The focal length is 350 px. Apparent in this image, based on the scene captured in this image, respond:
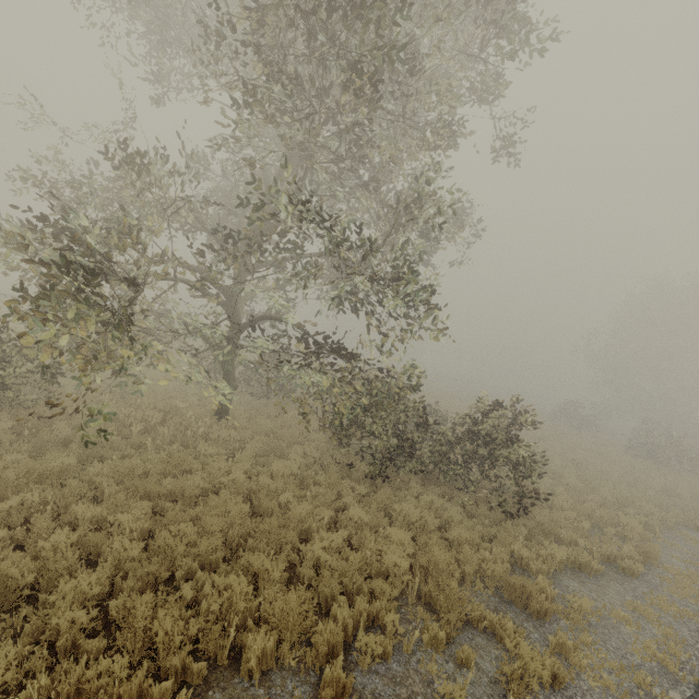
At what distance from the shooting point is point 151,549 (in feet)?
20.1

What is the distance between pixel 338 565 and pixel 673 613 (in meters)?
8.08

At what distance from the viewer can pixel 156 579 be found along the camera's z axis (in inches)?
228

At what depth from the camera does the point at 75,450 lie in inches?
327

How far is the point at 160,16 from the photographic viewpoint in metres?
9.37

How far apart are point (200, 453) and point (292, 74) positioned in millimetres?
9445

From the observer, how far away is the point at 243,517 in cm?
722

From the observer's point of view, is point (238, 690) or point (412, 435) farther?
point (412, 435)

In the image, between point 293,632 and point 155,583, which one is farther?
point 155,583

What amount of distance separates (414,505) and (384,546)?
8.77 feet

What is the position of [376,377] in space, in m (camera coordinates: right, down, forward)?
(0.81, 0.84, 10.55)

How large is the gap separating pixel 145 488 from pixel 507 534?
8.89 m

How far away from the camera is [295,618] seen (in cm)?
517

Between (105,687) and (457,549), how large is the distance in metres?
6.67

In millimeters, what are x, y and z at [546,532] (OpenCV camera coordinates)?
(5698, 5288, 10102)

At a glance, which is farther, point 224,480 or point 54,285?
point 224,480

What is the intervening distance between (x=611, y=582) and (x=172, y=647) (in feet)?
33.0

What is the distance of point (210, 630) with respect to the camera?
5016 millimetres

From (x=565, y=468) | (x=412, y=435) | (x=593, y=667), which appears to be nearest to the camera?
(x=593, y=667)

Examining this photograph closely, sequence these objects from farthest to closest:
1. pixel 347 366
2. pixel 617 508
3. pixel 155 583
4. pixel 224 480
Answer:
1. pixel 617 508
2. pixel 347 366
3. pixel 224 480
4. pixel 155 583

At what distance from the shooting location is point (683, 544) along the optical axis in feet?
40.8

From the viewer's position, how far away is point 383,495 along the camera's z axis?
9.76 m
